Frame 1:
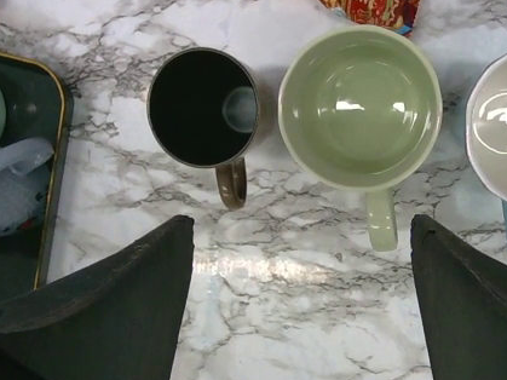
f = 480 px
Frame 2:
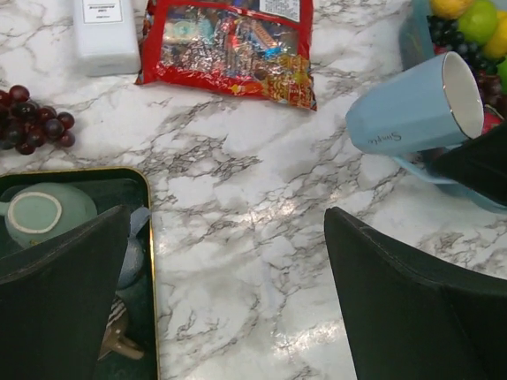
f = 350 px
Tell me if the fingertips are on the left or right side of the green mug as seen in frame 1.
left
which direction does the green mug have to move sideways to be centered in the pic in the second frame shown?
right
